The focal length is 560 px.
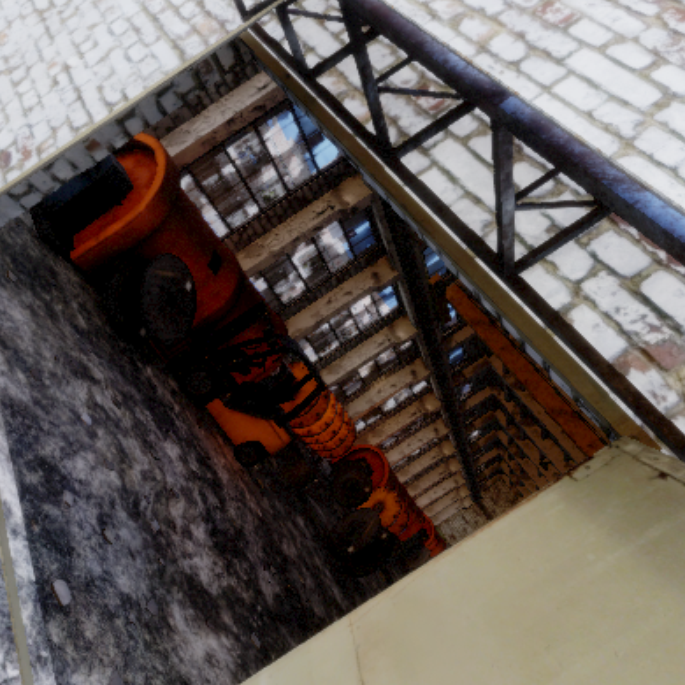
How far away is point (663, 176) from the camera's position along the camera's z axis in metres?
3.90

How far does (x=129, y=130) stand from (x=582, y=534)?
5.92 m

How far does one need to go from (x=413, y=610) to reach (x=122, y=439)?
16.6ft

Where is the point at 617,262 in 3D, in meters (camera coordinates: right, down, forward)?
(1.73, -0.51, 3.71)

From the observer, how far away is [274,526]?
35.8 feet

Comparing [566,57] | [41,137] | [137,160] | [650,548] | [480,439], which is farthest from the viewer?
[480,439]

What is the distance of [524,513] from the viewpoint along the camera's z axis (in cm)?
306

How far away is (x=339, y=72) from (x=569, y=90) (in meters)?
2.06

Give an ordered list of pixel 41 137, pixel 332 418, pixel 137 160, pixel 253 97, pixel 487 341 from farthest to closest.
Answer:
pixel 487 341
pixel 332 418
pixel 253 97
pixel 137 160
pixel 41 137

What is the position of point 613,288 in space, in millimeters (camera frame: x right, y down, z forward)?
(1675, -335, 3631)

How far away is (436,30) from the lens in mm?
5180

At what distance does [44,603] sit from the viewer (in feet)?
13.2

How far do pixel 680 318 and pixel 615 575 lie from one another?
5.77 feet

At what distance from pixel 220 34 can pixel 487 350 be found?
27566 mm

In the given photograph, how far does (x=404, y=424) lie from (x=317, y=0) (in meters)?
27.7

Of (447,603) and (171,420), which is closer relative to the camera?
(447,603)

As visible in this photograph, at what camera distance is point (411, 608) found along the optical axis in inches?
113

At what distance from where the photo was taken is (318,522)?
15.4m

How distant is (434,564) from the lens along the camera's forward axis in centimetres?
309

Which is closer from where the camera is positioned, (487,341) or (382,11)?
(382,11)

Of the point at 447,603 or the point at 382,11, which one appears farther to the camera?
the point at 382,11

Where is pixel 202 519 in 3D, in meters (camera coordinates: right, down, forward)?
(-1.98, 2.47, 7.77)

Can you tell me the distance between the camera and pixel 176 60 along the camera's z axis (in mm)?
6156
